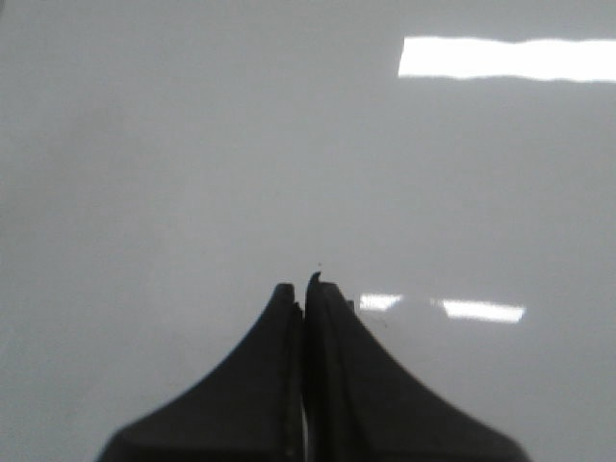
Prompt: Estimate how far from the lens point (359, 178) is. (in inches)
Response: 15.5 in

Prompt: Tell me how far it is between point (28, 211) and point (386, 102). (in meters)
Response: 0.313 m

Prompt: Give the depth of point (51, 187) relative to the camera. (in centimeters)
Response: 39.7 cm

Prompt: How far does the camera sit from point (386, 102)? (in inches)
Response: 16.1 in

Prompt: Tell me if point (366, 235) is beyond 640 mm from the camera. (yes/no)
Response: no

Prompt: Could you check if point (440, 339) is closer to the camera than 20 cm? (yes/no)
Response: no

